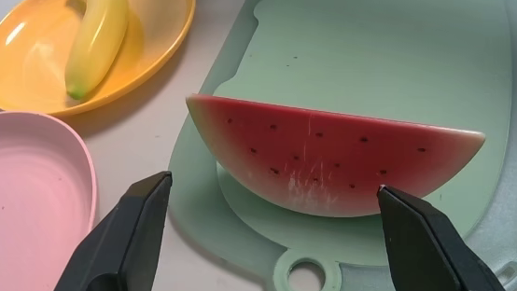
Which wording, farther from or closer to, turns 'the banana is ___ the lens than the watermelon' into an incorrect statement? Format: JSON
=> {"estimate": "closer to"}
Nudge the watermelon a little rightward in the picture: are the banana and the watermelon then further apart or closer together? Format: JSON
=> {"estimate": "further apart"}
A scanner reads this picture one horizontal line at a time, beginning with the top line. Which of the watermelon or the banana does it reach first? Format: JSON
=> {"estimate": "the banana"}
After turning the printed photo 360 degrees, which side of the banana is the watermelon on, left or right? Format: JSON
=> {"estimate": "right"}
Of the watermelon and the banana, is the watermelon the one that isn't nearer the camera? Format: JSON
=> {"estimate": "no"}
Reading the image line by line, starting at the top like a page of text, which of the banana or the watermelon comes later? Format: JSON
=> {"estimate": "the watermelon"}
